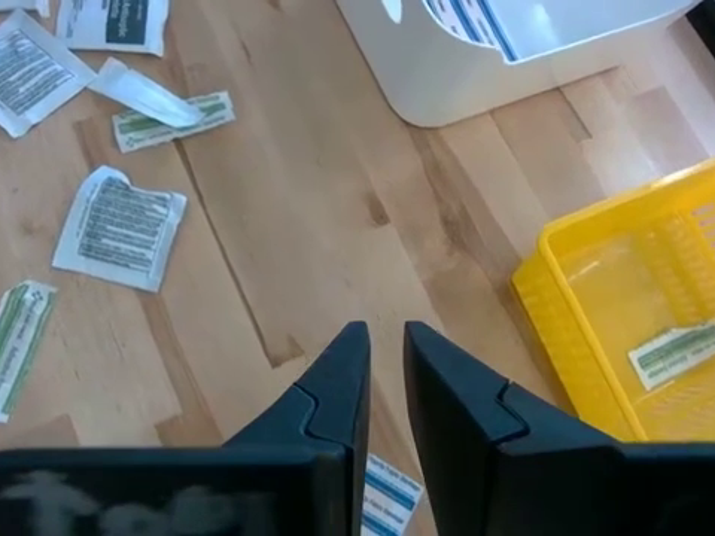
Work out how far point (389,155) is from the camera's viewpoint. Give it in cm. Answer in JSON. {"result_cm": 27.1}
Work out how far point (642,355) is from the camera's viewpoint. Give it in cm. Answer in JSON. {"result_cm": 26.5}
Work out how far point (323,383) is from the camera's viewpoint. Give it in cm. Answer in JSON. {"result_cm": 7.5}
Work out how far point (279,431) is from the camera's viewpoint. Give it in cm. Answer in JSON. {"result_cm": 6.1}
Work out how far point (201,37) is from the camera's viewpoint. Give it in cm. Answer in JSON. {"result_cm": 26.7}
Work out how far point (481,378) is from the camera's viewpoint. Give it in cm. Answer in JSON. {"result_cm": 7.7}
